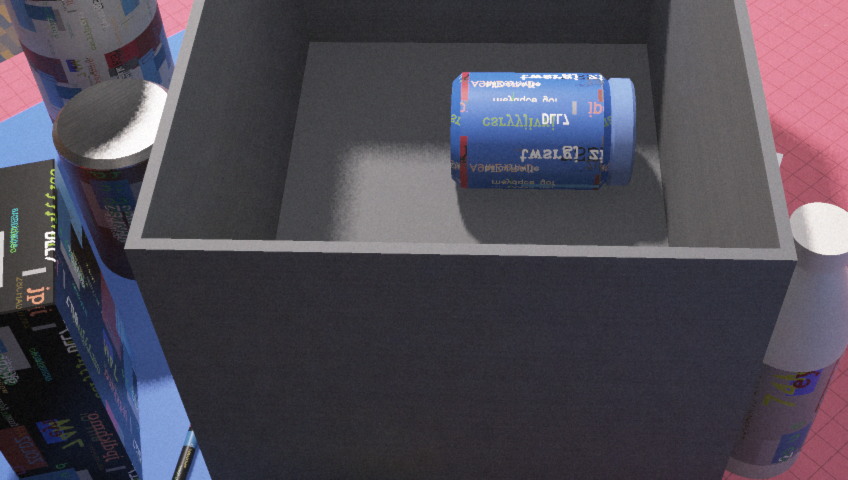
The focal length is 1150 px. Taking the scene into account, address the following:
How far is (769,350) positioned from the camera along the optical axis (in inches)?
20.98

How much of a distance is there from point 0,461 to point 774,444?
421 millimetres

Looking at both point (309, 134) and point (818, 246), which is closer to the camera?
point (818, 246)

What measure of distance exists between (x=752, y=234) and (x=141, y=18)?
1.306 feet

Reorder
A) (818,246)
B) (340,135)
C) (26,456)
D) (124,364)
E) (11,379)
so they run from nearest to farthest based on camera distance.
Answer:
(818,246) → (11,379) → (26,456) → (124,364) → (340,135)

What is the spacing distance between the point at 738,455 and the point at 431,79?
1.163ft

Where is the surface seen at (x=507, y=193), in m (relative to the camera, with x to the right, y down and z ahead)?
(0.055, -0.031, 0.751)

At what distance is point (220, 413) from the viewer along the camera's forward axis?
0.544 meters

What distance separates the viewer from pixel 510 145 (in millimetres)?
701

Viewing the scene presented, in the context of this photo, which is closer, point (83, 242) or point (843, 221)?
point (843, 221)

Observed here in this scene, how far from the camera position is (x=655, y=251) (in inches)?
17.29

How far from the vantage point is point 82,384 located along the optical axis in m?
0.545

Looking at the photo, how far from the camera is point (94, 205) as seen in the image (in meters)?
0.664

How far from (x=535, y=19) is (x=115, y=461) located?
1.412 ft

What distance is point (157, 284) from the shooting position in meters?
0.467

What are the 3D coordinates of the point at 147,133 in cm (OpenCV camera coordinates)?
(-15.6, -6.0, 64.7)

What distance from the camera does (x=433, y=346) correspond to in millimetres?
491
